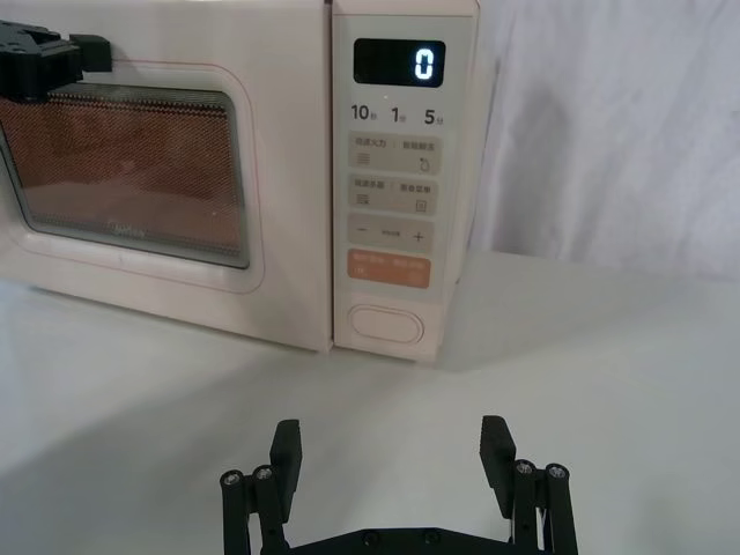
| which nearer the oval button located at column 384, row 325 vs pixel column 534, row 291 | oval button located at column 384, row 325 |
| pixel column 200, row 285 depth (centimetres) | 37.6 |
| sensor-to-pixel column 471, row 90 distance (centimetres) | 26.1 |
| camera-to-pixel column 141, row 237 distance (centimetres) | 37.6 |
